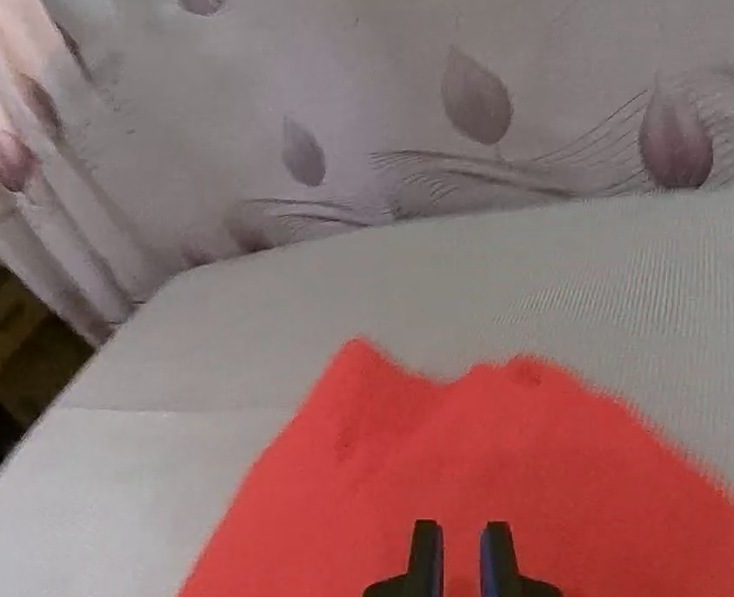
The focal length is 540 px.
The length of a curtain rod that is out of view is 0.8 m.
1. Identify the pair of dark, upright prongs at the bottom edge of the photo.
They appear to be the fingers of the gripper.
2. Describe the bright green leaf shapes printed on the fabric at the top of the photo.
The leaf shapes on that fabric are a muted purple-grey, not bright green.
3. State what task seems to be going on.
Possibly picking up or folding a cloth
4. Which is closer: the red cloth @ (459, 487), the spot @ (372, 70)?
the red cloth
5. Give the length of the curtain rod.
0.8 m
